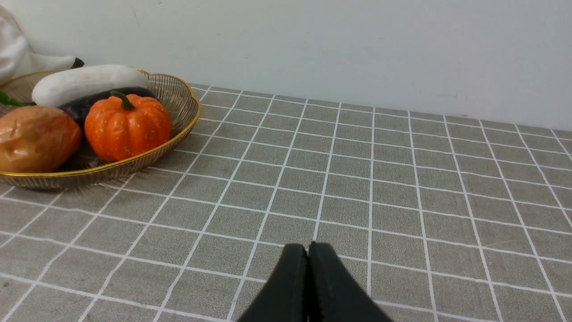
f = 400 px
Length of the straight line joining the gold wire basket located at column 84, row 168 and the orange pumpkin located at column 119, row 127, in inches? Best guess: 2.3 inches.
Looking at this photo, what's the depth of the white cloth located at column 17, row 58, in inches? It's 19.0 inches away.
